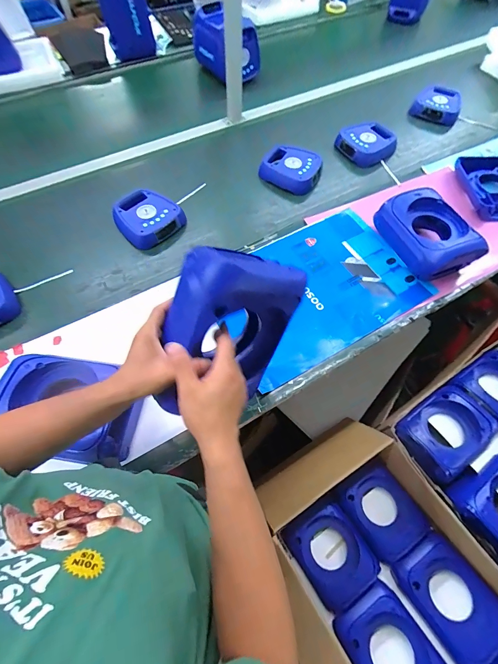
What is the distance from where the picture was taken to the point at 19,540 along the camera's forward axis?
0.226 metres

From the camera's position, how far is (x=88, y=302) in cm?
73.6

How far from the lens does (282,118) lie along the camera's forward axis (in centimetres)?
106.8

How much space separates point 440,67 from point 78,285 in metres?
1.471

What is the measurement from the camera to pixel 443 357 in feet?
4.773

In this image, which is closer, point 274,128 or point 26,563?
point 26,563

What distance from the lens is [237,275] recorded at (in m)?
0.352

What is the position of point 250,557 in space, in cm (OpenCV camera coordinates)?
(0.2, 21.4, 30.4)

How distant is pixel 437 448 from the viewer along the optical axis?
787mm

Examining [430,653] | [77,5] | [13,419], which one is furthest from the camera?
[77,5]

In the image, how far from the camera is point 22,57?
1.006m

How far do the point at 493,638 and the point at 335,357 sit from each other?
70.9cm

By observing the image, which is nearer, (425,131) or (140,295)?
(140,295)

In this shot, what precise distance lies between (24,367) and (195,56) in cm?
123.9

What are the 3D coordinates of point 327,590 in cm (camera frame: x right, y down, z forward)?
(19.1, 63.0, 78.2)

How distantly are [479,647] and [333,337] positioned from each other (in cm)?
73.9

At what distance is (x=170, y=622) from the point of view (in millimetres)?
231

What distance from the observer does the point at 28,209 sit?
0.882 meters

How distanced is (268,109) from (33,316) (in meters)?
0.968

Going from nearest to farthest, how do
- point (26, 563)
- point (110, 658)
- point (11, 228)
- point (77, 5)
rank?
point (110, 658) → point (26, 563) → point (11, 228) → point (77, 5)

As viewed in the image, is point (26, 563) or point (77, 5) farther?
point (77, 5)

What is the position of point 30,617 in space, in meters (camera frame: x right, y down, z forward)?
(-0.118, 0.155, 0.174)

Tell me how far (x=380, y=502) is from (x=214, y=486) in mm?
755
